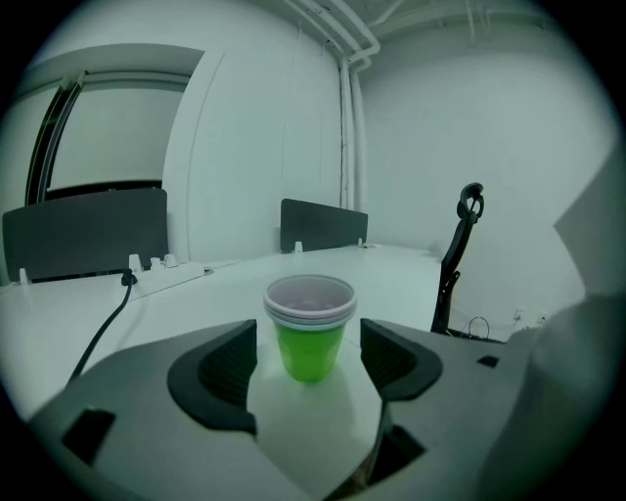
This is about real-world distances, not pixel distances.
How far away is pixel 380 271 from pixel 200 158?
793 mm

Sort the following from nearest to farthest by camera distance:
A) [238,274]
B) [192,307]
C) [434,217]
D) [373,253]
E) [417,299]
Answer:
[192,307] < [417,299] < [238,274] < [373,253] < [434,217]

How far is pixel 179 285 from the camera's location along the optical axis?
269 millimetres

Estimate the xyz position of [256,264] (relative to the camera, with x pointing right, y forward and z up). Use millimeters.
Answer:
(-190, 486, -50)

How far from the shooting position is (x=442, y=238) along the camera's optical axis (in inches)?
36.43

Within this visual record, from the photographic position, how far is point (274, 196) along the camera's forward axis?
71.0 cm

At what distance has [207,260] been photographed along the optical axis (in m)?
0.529

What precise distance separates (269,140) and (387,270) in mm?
803

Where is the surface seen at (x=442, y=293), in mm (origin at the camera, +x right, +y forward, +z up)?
(712, 640, -236)

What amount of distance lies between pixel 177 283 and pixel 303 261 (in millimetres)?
403

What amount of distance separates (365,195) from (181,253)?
4.296 ft

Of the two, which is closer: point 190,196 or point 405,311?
point 405,311

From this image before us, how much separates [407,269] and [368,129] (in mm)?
1416

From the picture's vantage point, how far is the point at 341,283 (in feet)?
0.343

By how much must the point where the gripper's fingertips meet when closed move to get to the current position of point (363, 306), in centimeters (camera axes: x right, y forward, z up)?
(8.1, 13.3, -4.6)

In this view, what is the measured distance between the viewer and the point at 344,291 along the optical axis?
0.102 m

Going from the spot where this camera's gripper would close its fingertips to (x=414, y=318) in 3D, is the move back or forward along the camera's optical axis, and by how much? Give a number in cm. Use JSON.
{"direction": "forward", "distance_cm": 8.7}

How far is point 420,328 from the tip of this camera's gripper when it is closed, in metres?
0.170

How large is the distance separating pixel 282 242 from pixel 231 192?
1.021 ft

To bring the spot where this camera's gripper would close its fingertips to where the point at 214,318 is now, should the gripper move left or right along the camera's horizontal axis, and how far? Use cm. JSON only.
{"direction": "left", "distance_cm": 15.3}

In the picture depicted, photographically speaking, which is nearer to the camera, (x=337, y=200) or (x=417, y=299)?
(x=417, y=299)

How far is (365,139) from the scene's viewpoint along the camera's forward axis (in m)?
1.165

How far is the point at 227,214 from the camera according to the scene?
56.6cm

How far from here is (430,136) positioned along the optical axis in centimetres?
84.0

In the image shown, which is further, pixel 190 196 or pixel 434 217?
pixel 434 217

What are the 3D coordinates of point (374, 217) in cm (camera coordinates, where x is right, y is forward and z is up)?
(54.7, 124.1, 28.7)

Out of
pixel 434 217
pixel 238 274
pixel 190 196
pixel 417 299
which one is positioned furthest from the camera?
pixel 434 217
